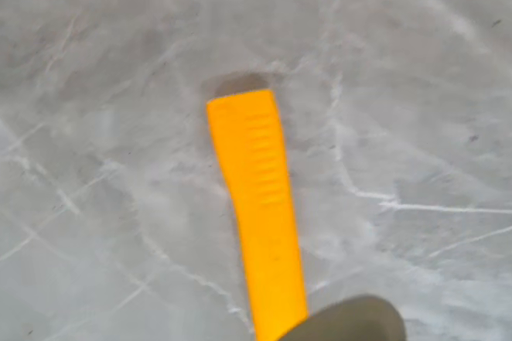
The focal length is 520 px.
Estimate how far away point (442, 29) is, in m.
0.286
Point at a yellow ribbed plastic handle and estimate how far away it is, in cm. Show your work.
Pixel: (243, 117)
Edge pixels: (237, 225), (294, 214)
Size in pixels = √((294 − 237)² + (225 − 214)²) = 58 px
Actual size ≈ 2.8 cm
Distance = focal length × actual size / size in pixels = 520 × 2.8 / 58 = 25.1 cm
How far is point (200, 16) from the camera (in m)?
0.283
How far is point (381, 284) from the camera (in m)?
0.255
